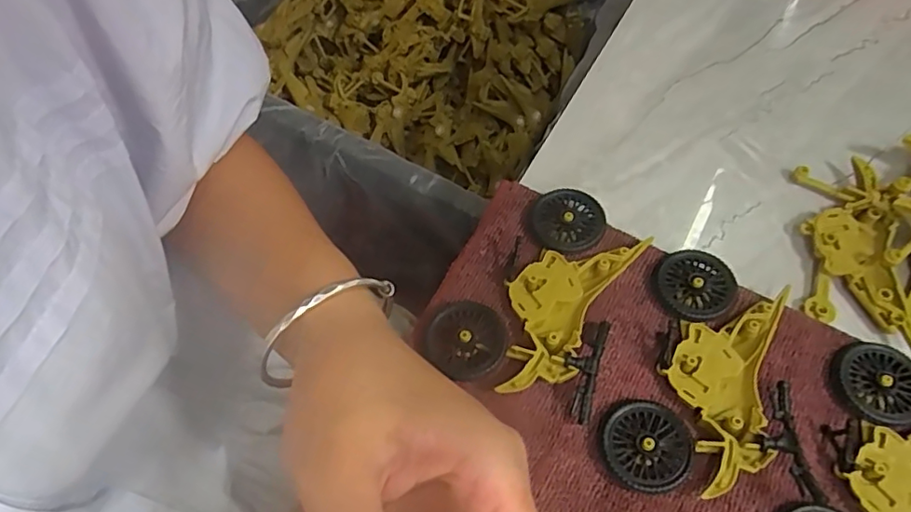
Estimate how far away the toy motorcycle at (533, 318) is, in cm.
27.1
